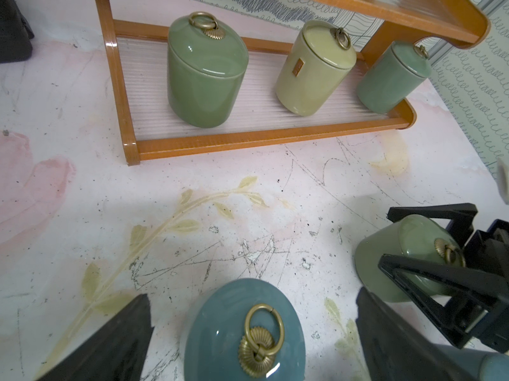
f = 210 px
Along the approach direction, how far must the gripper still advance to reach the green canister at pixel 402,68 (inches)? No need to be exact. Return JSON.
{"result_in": 12}
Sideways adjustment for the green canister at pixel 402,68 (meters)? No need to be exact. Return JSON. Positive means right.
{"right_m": 0.23}
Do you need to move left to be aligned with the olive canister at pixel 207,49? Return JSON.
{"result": true}
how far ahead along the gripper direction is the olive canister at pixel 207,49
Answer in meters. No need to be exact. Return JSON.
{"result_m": 0.15}
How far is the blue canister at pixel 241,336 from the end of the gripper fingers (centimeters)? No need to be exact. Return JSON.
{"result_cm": 4}
